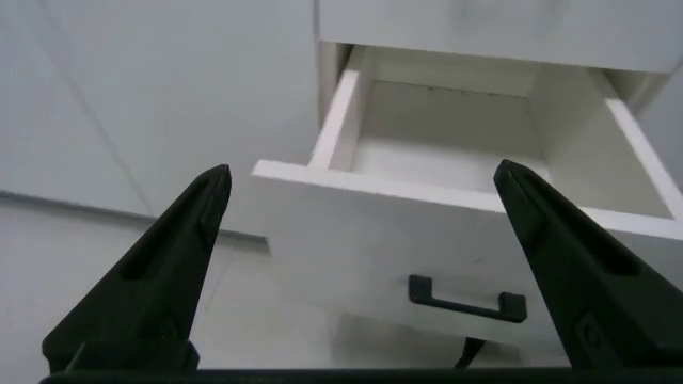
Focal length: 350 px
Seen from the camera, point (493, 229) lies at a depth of 26 centimetres.
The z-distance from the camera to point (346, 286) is 36 centimetres.
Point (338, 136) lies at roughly 36 centimetres from the camera.
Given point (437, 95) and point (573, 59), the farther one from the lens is point (437, 95).
